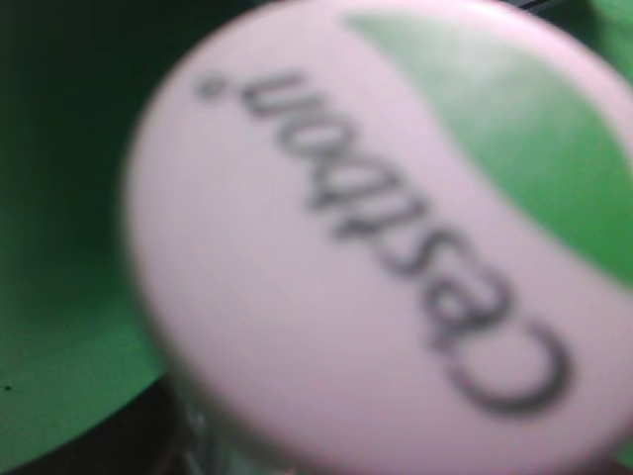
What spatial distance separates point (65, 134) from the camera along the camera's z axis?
0.453 m

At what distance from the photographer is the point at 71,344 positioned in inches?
14.25

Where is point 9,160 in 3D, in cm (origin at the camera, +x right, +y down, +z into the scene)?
(-27.3, -5.4, 43.7)

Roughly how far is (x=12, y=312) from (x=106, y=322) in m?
0.072

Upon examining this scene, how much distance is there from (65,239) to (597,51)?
54.2cm

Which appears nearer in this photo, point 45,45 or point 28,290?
point 28,290

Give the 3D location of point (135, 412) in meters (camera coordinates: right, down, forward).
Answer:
(-0.026, 0.028, 0.071)

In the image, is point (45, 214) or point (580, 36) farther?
point (580, 36)

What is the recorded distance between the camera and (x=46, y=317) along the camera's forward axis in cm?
37.1

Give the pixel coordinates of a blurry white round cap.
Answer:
[376, 237]

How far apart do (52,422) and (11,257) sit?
0.137 meters

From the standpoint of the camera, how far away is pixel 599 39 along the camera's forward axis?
516 millimetres

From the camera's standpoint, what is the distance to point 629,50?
0.509m

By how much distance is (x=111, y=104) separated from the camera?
47.2cm

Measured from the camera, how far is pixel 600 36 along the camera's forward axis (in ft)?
1.700

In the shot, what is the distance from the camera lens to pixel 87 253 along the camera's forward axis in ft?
1.304
